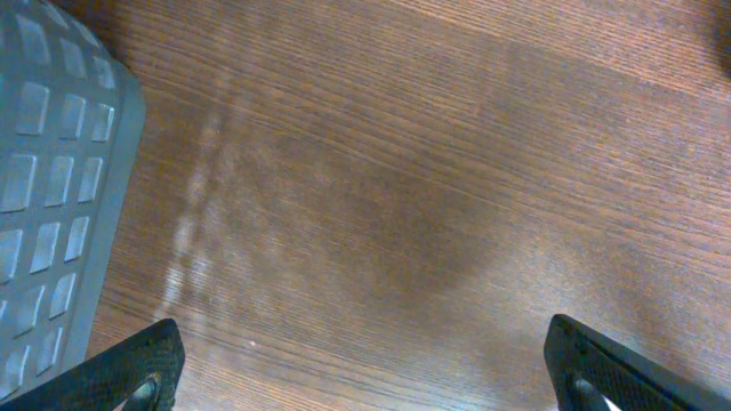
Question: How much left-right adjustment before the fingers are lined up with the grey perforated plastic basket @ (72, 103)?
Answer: Left 0.147 meters.

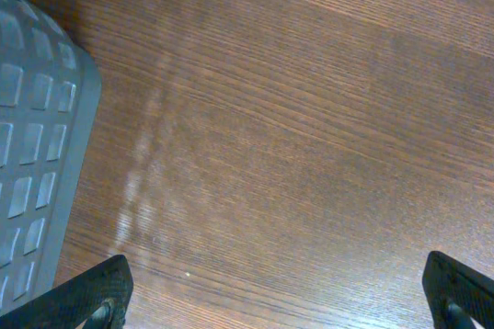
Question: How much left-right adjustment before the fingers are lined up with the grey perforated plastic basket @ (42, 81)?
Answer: Left 0.147 meters.

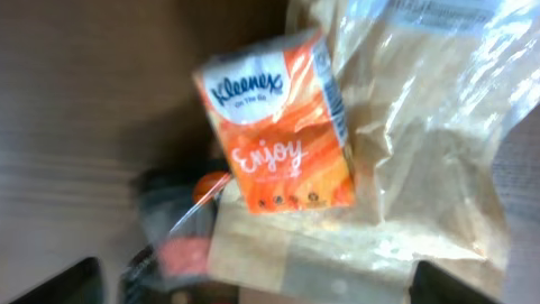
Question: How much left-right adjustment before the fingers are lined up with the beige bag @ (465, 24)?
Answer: Right 0.075 meters.

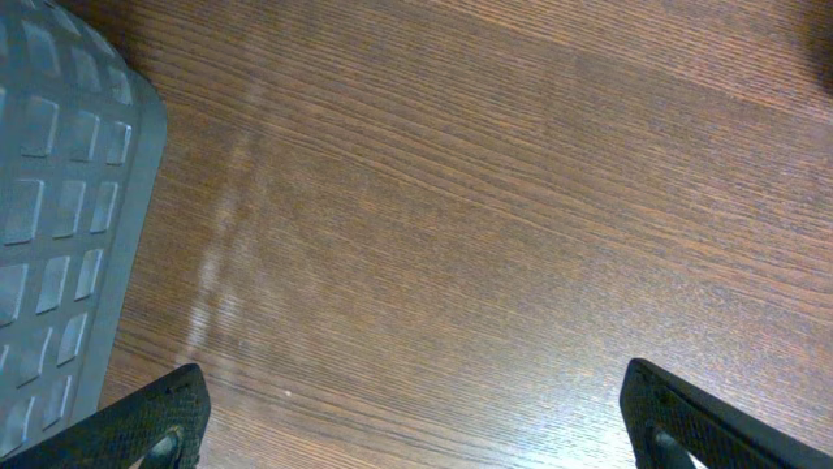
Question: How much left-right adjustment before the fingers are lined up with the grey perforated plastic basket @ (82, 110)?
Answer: Left 0.146 meters.

